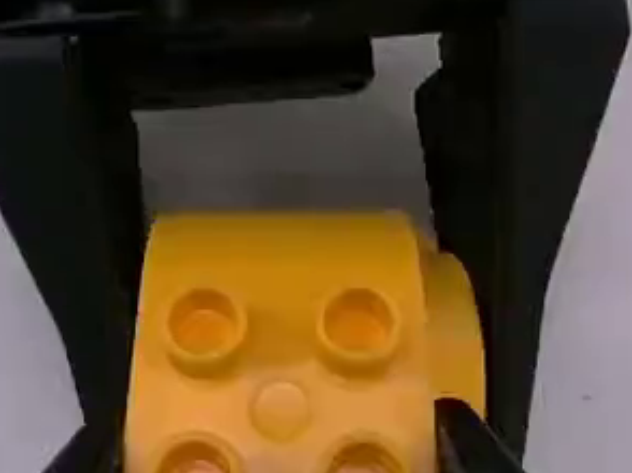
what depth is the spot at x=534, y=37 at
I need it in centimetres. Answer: 12.1
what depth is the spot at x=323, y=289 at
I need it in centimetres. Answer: 9.4
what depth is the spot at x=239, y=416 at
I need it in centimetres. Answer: 8.7
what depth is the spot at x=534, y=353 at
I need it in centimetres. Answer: 14.2
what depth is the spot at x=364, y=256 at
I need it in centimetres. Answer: 9.7
